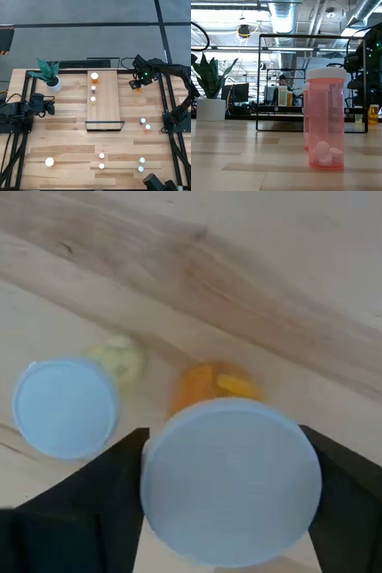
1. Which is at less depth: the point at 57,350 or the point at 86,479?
point at 86,479
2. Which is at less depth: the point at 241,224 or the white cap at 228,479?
white cap at 228,479
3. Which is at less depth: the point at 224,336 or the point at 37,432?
point at 37,432
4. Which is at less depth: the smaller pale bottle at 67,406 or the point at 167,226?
smaller pale bottle at 67,406
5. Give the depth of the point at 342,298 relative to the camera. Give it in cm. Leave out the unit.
13.1
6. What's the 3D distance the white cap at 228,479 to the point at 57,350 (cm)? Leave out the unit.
9.4
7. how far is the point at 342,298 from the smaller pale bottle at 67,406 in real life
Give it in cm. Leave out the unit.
10.7
